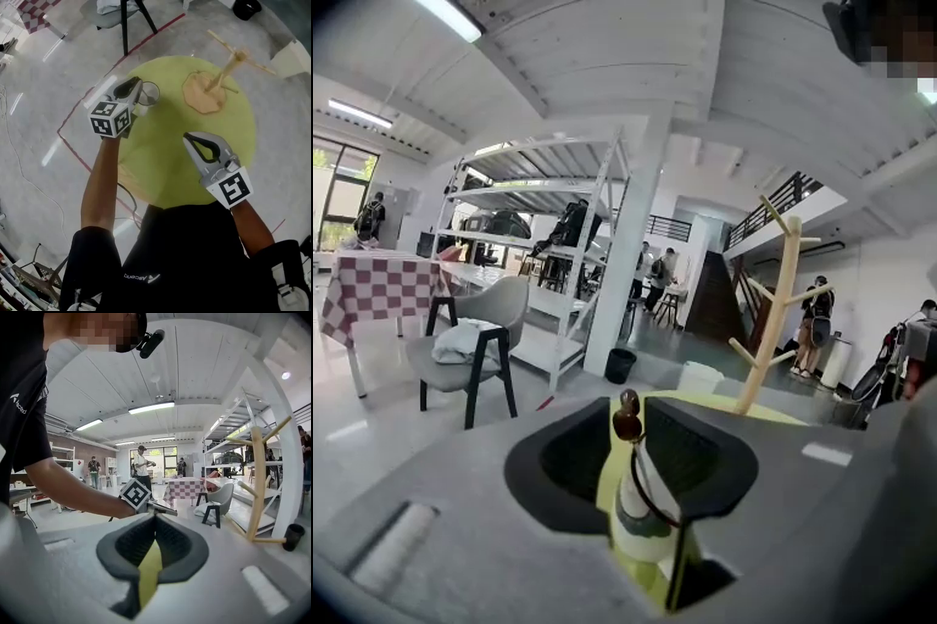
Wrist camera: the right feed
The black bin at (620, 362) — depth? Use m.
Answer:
~1.670 m.
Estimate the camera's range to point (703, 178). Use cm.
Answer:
~731.3 cm.
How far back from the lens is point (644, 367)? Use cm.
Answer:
~205.8 cm.
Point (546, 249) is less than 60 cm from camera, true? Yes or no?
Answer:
No.
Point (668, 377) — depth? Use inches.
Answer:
~79.7 in.
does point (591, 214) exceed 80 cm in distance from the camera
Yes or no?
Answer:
Yes.
